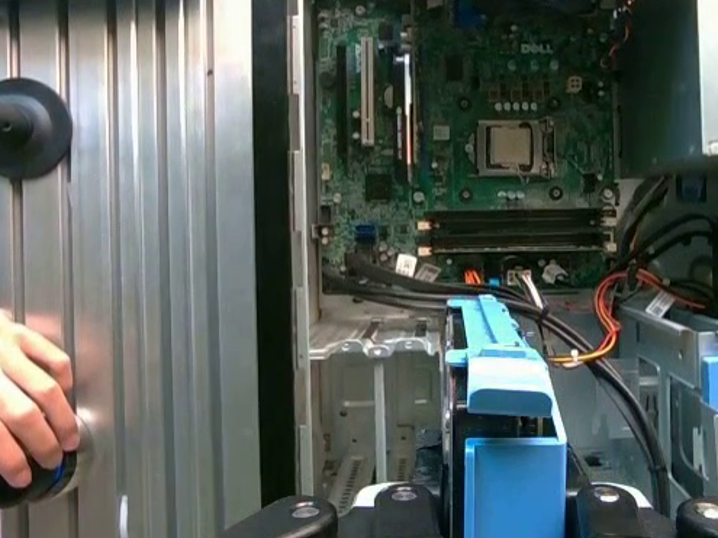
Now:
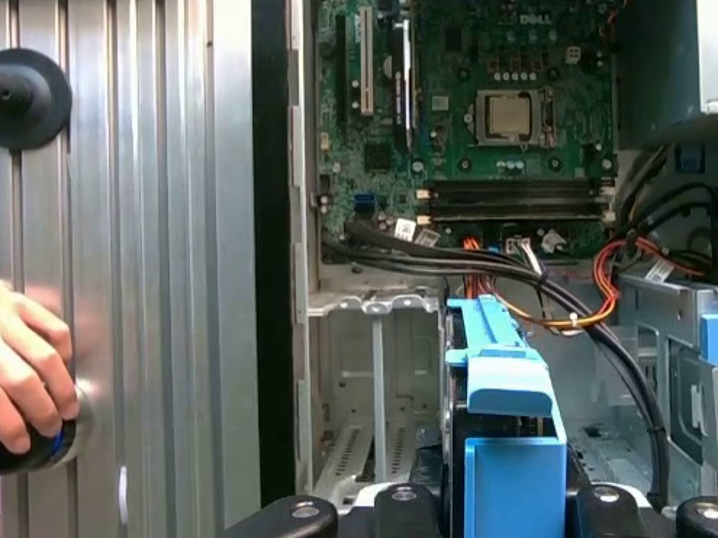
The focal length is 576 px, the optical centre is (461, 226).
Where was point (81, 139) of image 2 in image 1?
[82, 168]
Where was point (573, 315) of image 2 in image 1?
[574, 351]
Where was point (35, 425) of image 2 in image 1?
[36, 458]
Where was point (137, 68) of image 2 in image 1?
[137, 97]
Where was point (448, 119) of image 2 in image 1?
[449, 149]
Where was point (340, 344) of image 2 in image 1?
[340, 373]
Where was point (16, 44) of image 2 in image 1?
[17, 73]
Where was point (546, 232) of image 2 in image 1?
[547, 263]
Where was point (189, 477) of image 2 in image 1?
[190, 506]
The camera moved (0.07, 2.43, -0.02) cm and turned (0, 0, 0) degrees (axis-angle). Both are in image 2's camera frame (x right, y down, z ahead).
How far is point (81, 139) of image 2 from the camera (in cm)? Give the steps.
Same point in image 1: (82, 168)
Lens distortion: small
Corrected for the turn = (82, 168) rotated by (0, 0, 0) degrees = (82, 168)
Disparity in y = 168 - 139 = 29 px
Pixels from centre = 168 - 226 = -58 px
Depth = (focal length * move down - pixels from centre * move ahead) / disparity = (576 * 2.43 - (-58) * (-0.02)) / 29 = (1399.68 - 1.16) / 29 = 1398.52 / 29 = 48.2 cm
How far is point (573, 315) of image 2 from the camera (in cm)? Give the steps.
Same point in image 1: (574, 351)
Lens distortion: small
Corrected for the turn = (574, 351) rotated by (0, 0, 0) degrees = (574, 351)
Disparity in y = 351 - 315 = 36 px
Pixels from centre = 351 - 226 = 125 px
Depth = (focal length * move down - pixels from centre * move ahead) / disparity = (576 * 2.43 - 125 * (-0.02)) / 36 = (1399.68 - (-2.5)) / 36 = 1402.18 / 36 = 38.9 cm
